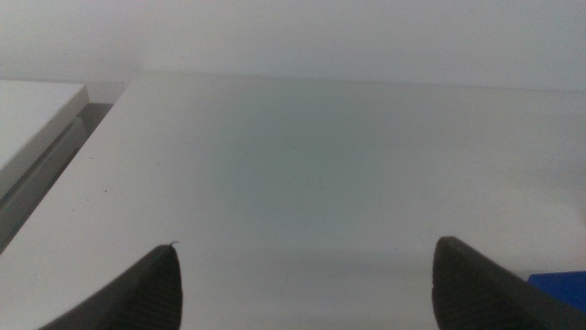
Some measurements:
How far in the gripper's pointing direction does the blue cube located at (x=559, y=284) lie beyond the fingertips in mm?
Answer: 112 mm.
how much left or right till im lined up with the blue cube located at (x=559, y=284)
Report lengths in mm.
Answer: 162 mm to the right.
